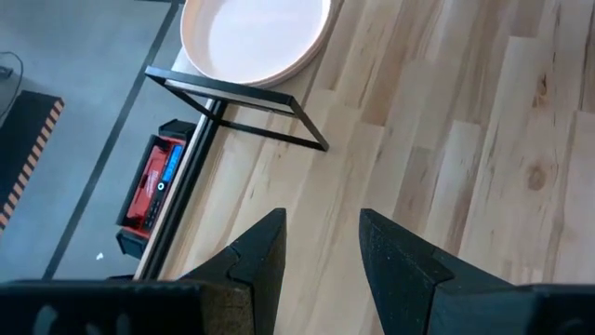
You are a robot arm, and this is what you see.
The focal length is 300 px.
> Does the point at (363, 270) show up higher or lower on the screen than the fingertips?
Lower.
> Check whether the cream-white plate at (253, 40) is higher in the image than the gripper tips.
Yes.
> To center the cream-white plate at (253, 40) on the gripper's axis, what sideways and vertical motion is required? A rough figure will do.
Left: 0.07 metres and up: 0.08 metres.
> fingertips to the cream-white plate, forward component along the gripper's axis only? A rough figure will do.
Roughly 0.31 metres.
